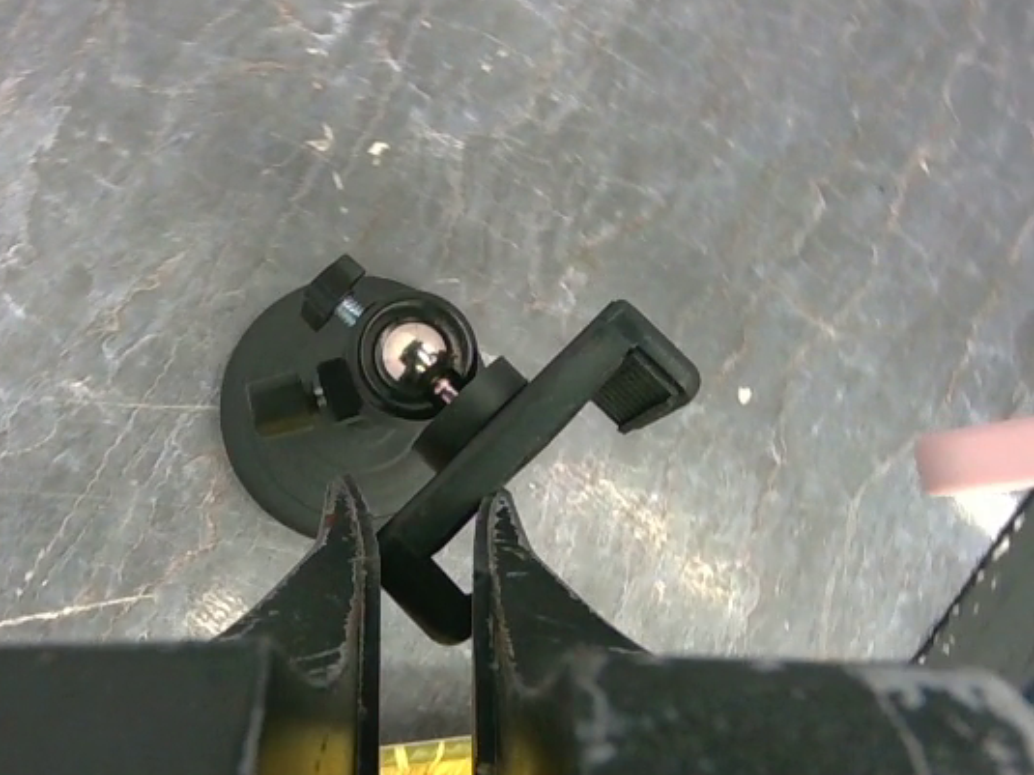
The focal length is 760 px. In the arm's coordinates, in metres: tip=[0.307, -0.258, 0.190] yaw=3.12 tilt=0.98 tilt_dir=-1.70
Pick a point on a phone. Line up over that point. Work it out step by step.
Phone: pixel (986, 462)
Spot straight below the gripper: (382, 486)
Gap right in the picture ≈ 0.096 m
Gap up in the picture ≈ 0.006 m
Picture right, in the arm's axes = (cos(yaw), sin(yaw)) = (cos(3.12), sin(3.12)) = (-1.000, 0.022)
Picture up, in the arm's axes = (-sin(yaw), cos(yaw)) = (-0.022, -1.000)
Move = gap right · picture right + gap up · picture up = 0.096 · (-1.000, 0.022) + 0.006 · (-0.022, -1.000) = (-0.096, -0.004) m
Target = tip + move = (0.307, -0.258) + (-0.096, -0.004) = (0.211, -0.262) m
Length of the move = √((-0.096)² + (-0.004)²) = 0.096 m
Lined up to begin with (within 0.02 m)? 0.096 ≥ 0.02, so no
